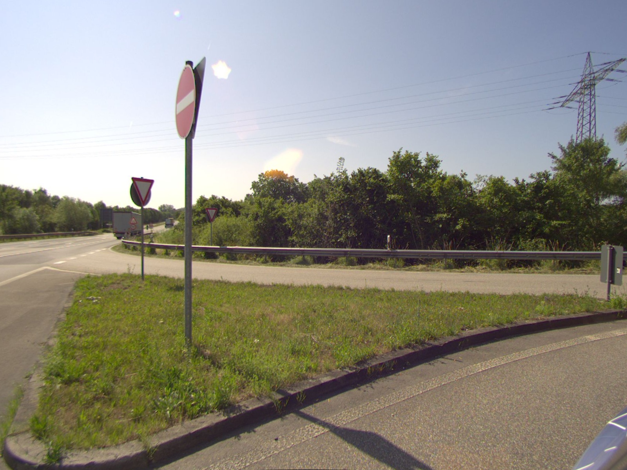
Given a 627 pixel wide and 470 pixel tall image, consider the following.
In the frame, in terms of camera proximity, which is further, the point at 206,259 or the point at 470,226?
the point at 470,226

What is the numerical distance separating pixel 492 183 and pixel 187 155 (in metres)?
21.3

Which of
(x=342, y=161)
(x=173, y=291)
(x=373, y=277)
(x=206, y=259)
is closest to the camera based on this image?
(x=173, y=291)

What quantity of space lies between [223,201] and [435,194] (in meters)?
37.9

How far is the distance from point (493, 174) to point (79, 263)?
79.5 ft

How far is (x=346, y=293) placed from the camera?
847 cm

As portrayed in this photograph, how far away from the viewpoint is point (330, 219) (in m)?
25.3

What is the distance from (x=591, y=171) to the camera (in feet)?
82.3

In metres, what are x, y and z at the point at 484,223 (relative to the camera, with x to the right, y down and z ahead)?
(9.51, -0.61, 21.83)

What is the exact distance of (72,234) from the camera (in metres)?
66.1

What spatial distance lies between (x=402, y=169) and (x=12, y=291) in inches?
689

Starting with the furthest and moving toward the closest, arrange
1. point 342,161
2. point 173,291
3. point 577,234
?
point 577,234 → point 342,161 → point 173,291

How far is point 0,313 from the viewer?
22.1ft

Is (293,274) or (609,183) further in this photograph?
(609,183)

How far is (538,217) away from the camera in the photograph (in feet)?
73.8

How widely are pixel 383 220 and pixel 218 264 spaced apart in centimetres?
1067

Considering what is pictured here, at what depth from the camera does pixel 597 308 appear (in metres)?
6.91

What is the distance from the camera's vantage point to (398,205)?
22538mm

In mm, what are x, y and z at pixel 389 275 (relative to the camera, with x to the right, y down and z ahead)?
(2551, 1323, 13070)

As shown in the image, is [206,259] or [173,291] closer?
[173,291]

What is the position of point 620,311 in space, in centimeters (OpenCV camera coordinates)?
(537, 129, 689)

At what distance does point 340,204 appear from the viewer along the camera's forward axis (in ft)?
80.0

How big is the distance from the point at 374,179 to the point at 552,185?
446 inches
